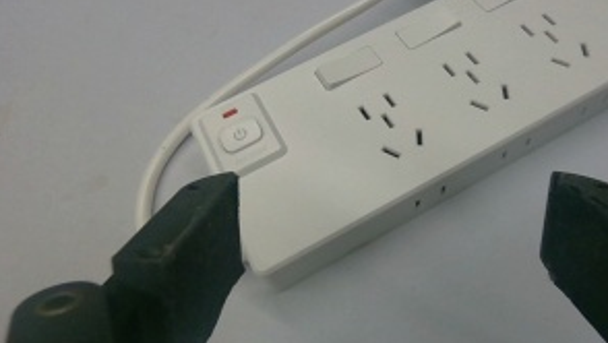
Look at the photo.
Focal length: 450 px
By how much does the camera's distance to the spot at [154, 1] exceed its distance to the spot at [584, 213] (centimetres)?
21.4
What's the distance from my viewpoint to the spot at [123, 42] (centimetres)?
28.2
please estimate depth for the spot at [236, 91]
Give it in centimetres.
23.7
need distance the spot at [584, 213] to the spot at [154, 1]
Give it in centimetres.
28.6
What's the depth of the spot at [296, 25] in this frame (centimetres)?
26.3
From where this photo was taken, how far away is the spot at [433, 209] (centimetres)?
19.2
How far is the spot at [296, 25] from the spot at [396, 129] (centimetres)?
11.0
